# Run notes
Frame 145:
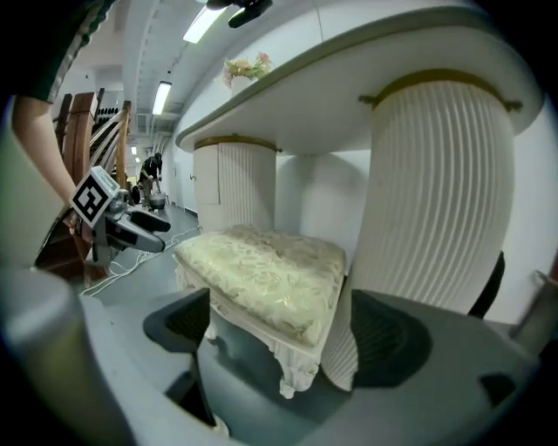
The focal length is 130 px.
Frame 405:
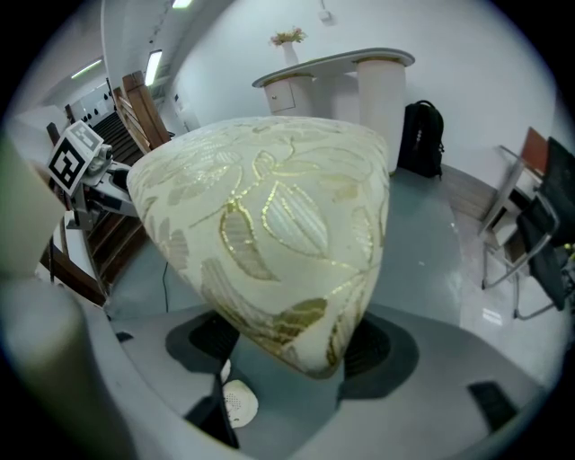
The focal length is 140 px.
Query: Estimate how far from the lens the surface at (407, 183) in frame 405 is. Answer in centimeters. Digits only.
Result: 71.6
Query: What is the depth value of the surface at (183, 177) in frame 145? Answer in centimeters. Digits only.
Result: 228.5
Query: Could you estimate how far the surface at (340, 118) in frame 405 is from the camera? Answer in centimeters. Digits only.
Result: 104.9
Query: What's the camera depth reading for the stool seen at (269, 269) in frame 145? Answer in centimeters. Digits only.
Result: 19.2
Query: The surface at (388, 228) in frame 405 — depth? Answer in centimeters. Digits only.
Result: 53.0
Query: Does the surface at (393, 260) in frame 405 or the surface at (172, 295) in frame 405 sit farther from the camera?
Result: surface at (172, 295) in frame 405
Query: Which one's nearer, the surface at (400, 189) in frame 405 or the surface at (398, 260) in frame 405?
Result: surface at (398, 260) in frame 405
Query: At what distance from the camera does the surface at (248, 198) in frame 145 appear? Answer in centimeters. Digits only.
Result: 49.8
